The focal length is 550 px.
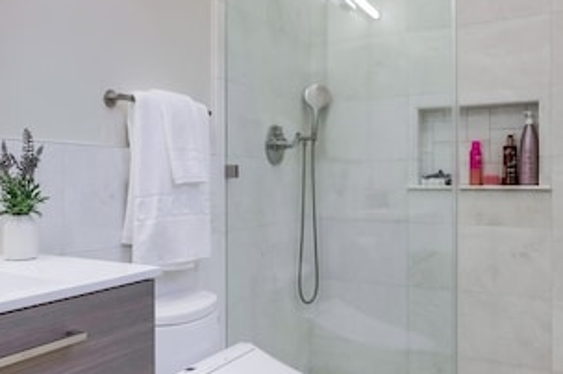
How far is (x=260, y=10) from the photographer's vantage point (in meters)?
2.30

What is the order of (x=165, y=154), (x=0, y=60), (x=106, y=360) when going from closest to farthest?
(x=106, y=360)
(x=0, y=60)
(x=165, y=154)

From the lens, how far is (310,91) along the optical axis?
2340mm

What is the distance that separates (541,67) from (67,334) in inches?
85.9

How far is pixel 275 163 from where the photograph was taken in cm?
233

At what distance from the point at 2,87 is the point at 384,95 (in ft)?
4.62

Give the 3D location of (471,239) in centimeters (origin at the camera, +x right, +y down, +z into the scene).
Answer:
(83, 23, 248)

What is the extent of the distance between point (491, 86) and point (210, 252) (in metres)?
1.46

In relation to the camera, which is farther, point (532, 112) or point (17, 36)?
point (532, 112)

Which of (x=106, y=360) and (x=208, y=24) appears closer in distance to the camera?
(x=106, y=360)

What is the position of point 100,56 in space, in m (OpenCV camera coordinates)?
(-0.54, -0.39, 1.60)

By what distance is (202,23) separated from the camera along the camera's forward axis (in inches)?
81.1

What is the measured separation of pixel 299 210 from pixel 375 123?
485mm

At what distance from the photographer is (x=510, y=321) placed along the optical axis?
241cm

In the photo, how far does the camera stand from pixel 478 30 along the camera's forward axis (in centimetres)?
247

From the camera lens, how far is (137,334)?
1.07 metres

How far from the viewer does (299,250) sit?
2378 millimetres

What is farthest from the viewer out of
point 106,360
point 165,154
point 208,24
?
point 208,24

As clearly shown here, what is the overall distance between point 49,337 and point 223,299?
1.27 metres

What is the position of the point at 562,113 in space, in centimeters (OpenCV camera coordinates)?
(114, -30, 233)

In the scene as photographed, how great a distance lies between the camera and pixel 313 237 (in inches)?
92.7

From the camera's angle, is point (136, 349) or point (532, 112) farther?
point (532, 112)

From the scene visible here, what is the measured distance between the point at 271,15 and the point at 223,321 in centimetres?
128
